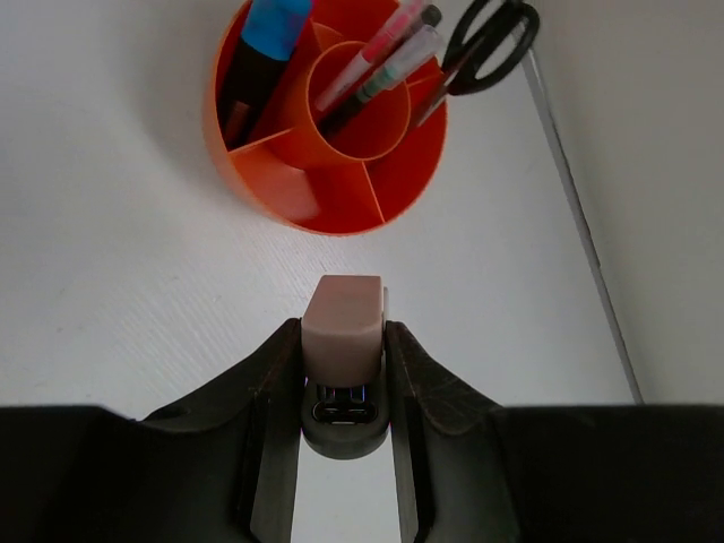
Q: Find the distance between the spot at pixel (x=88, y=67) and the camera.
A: 27.7 cm.
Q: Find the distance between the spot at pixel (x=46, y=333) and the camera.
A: 29.2 cm.
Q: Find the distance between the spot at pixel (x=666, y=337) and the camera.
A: 52.3 cm.
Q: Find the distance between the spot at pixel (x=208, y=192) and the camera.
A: 32.1 cm.
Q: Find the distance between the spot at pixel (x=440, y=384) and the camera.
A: 8.8 cm.
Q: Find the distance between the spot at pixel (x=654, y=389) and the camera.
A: 59.5 cm.
